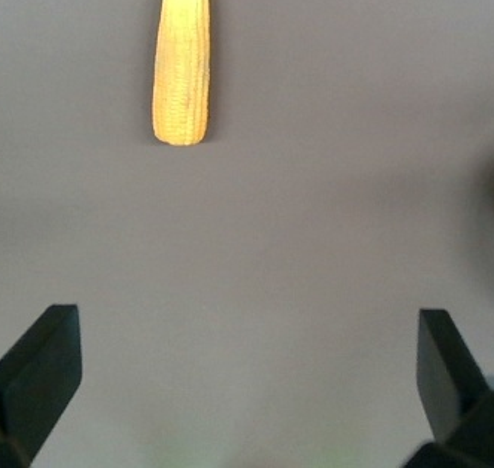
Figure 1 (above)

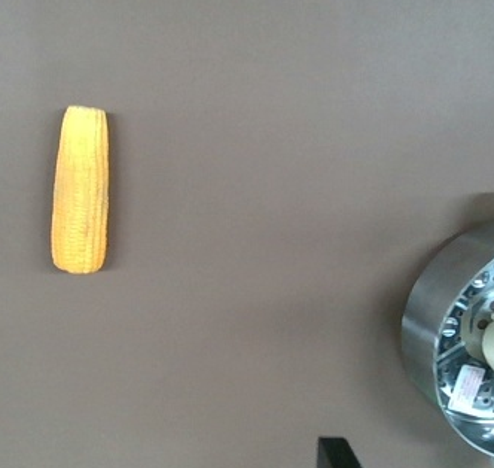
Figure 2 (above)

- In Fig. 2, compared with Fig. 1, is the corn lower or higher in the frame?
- lower
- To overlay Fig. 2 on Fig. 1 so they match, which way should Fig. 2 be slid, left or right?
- right
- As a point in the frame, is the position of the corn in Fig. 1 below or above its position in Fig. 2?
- above
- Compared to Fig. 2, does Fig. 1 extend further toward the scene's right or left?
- left
